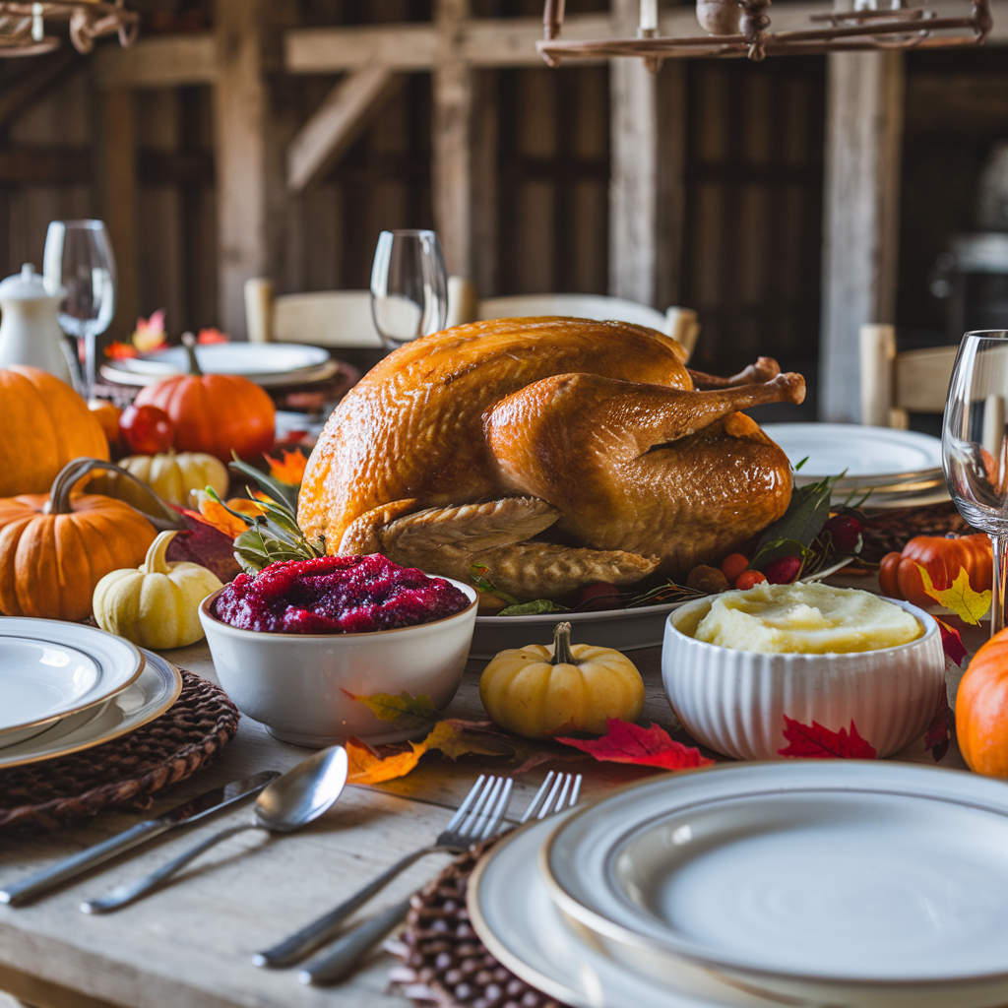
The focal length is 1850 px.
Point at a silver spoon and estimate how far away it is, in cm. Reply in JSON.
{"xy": [268, 814], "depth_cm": 96.1}
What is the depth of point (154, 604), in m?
1.242
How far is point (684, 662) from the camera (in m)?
1.048
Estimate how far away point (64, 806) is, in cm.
95.3
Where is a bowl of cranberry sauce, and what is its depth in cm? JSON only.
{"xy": [339, 644], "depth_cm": 103.2}
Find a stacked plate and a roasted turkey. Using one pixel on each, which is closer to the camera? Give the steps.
Stacked plate: pixel (229, 363), depth ≈ 235.5 cm
Roasted turkey: pixel (547, 459), depth ≈ 123.3 cm
Compare the depths: 123.3 < 235.5
Closer to the camera: roasted turkey
